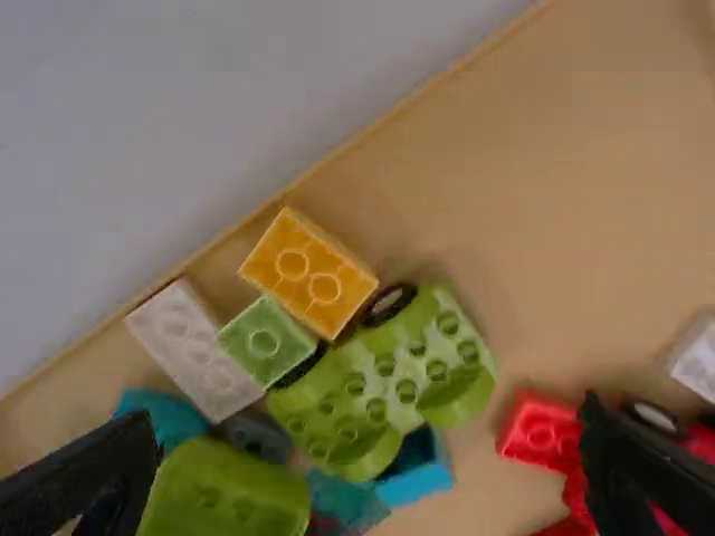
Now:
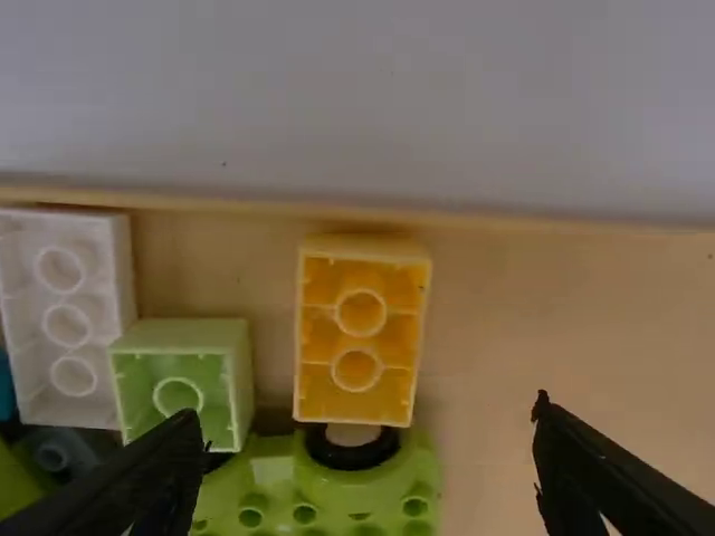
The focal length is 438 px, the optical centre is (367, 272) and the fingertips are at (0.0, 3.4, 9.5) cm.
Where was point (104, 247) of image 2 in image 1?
[186, 301]
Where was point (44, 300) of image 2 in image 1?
[179, 346]
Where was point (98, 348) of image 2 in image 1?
[223, 359]
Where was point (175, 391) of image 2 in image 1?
[262, 339]
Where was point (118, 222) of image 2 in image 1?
[182, 283]
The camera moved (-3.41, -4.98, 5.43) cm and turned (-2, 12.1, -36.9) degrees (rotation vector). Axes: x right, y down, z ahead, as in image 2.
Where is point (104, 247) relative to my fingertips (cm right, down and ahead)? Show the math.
In image 1: (186, 301)
Lens distortion: small
Without the rotation = (186, 301) rotated by (2, -12.1, 36.9) degrees = (98, 130)
Disparity in y = 130 − 247 = -117 px
Pixels from centre = 130 − 272 = -142 px
Depth = (focal length × move down − pixels from centre × move ahead) ÷ disparity = (438 × (-4.98) − (-142) × 5.43) ÷ (-117) = (-2181.24 − (-771.06)) ÷ (-117) = -1410.18 ÷ (-117) = 12.1 cm
Right of the camera = (x − centre x) × depth ÷ focal length = (104 − 367) × 12.1 ÷ 438 = -7.3 cm
Down from the camera = (y − centre y) × depth ÷ focal length = (247 − 272) × 12.1 ÷ 438 = -0.7 cm
From the fingertips = (right, down, depth) − fingertips = (-7.3, -0.7, 12.1) − (0.0, 3.4, 9.5) = (-7.3, -4.1, 2.6) cm
Between the fingers? no
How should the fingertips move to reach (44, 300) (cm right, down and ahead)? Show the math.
In image 1: (179, 346)
Lens distortion: small
Without the rotation = (179, 346) rotated by (2, -12.1, 36.9) degrees = (60, 165)
Disparity in y = 165 − 300 = -135 px
Pixels from centre = 165 − 272 = -107 px
Depth = (focal length × move down − pixels from centre × move ahead) ÷ disparity = (438 × (-4.98) − (-107) × 5.43) ÷ (-135) = (-2181.24 − (-581.01)) ÷ (-135) = -1600.23 ÷ (-135) = 11.9 cm
Right of the camera = (x − centre x) × depth ÷ focal length = (44 − 367) × 11.9 ÷ 438 = -8.8 cm
Down from the camera = (y − centre y) × depth ÷ focal length = (300 − 272) × 11.9 ÷ 438 = 0.8 cm
From the fingertips = (right, down, depth) − fingertips = (-8.8, 0.8, 11.9) − (0.0, 3.4, 9.5) = (-8.8, -2.6, 2.4) cm
Between the fingers? no
